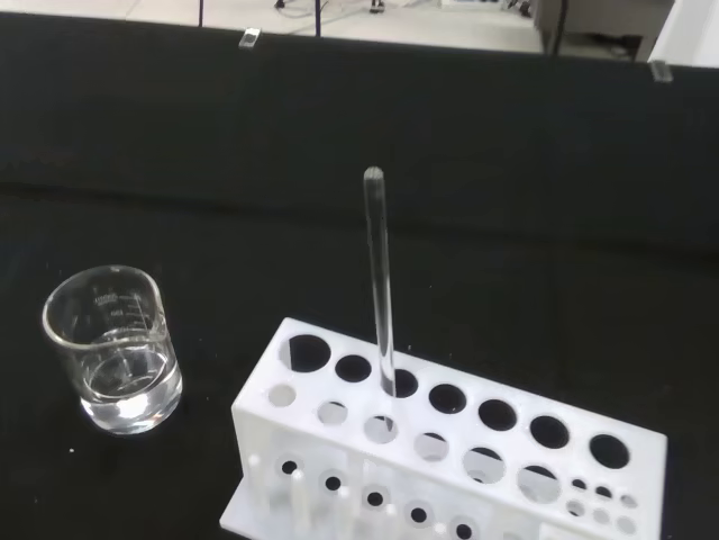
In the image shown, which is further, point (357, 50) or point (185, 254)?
point (357, 50)

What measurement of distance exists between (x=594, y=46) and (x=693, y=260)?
6.463 ft

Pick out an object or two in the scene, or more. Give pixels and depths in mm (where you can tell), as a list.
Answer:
- rack (449,450): 361 mm
- rod (378,281): 317 mm
- beaker (112,350)

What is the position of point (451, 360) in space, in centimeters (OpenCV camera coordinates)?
(6.6, 6.7, 51.3)

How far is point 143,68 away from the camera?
31.08 inches

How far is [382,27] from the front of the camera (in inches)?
94.17

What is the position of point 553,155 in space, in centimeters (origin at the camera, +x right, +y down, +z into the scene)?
(19.2, -11.7, 69.6)

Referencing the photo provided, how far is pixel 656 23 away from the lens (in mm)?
2170

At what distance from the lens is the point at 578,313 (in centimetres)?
55.0

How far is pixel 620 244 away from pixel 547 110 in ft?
0.697

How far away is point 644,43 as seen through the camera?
7.336 ft

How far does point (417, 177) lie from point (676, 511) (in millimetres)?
364

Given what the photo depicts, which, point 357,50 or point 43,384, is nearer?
point 43,384

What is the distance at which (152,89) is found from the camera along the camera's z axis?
76.0cm

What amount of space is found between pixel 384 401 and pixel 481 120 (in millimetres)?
440

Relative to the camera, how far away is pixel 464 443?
1.198 feet

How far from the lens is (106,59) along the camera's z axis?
0.801 metres
